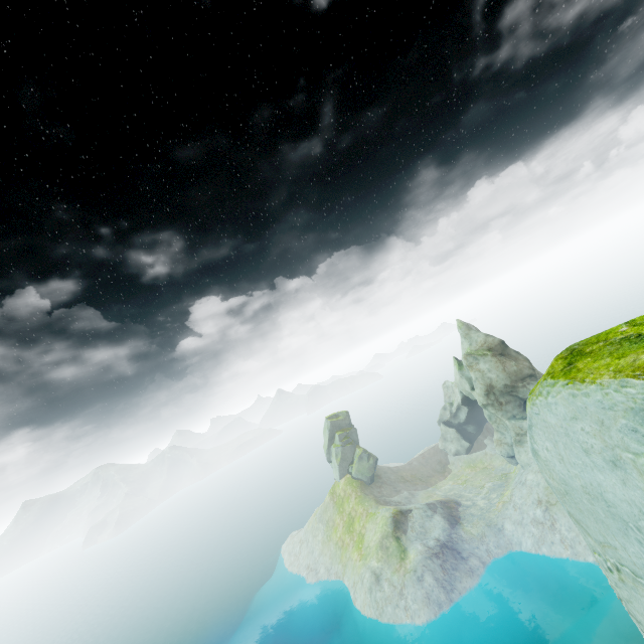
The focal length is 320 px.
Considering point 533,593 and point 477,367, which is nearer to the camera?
point 533,593

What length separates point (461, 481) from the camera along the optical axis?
70.3 m

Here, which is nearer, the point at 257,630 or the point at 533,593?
the point at 533,593

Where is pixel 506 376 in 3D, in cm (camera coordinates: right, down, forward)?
(3618, 1075, 6309)

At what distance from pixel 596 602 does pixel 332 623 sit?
41955mm

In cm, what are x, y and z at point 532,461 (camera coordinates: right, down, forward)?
(3648, 2412, 5572)

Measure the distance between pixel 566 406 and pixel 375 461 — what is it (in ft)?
269

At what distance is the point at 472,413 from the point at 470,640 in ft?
151

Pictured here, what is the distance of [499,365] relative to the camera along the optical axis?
210 ft

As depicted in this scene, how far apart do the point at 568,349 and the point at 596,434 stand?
0.74 m

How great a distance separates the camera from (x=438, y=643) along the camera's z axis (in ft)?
139

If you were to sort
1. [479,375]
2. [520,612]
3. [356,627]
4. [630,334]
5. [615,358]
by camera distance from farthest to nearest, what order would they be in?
[479,375], [356,627], [520,612], [630,334], [615,358]

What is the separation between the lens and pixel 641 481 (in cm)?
201

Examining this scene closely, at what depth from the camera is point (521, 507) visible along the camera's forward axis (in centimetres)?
5159

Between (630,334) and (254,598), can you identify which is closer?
(630,334)

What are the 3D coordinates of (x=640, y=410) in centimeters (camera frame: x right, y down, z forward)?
(187, 52, 189)

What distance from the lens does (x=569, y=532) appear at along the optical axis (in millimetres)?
45000

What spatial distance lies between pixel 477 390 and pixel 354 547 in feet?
129

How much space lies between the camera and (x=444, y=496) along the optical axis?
66.7 m

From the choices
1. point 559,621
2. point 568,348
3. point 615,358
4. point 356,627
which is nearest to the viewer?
point 615,358

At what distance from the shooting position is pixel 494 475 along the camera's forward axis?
218ft

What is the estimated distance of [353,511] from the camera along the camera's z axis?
69.1 meters

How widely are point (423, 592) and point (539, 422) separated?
6072 cm
